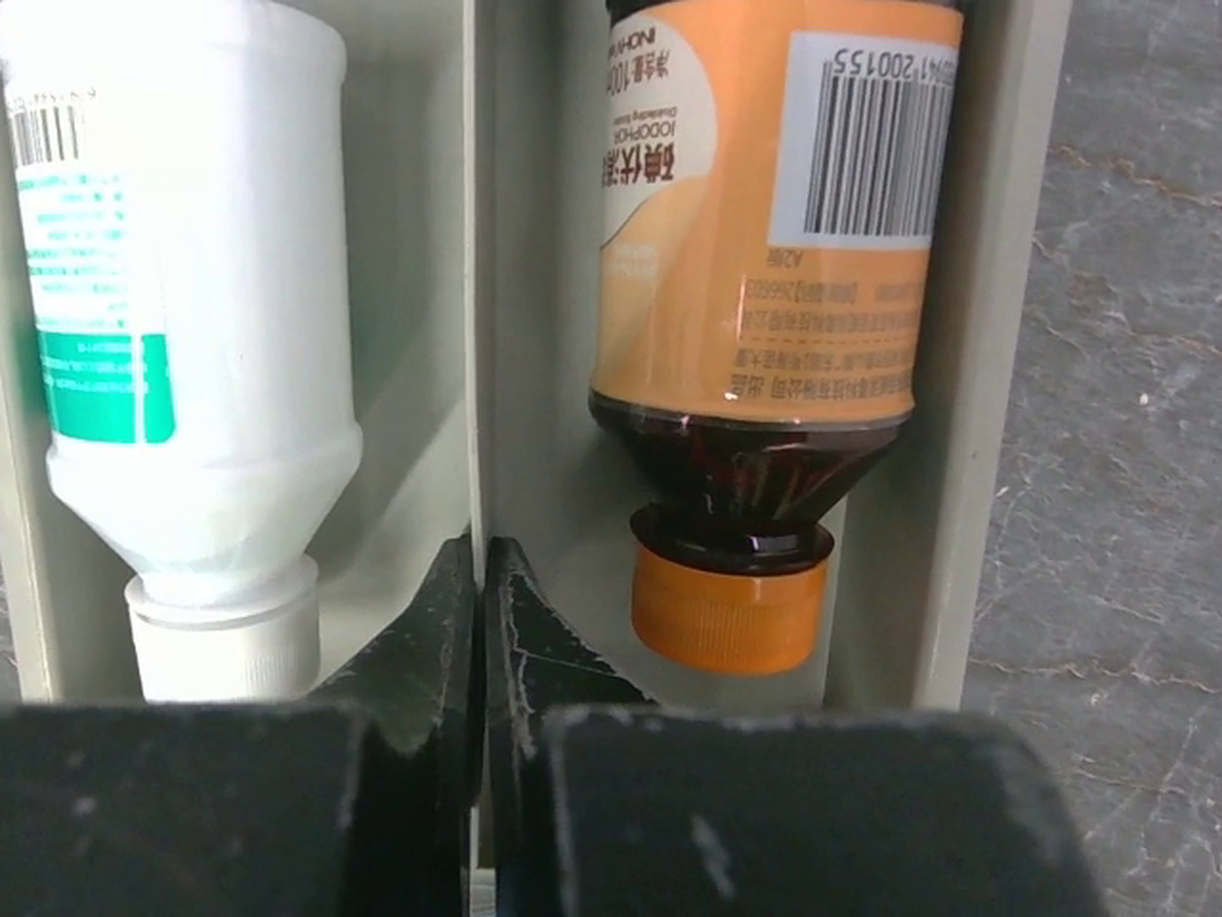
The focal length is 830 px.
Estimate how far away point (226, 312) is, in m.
0.104
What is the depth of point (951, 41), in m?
0.102
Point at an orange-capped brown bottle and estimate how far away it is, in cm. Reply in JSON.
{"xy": [764, 287], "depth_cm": 10.5}
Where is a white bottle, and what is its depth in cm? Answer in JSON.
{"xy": [182, 325], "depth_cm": 10.2}
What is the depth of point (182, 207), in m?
0.100
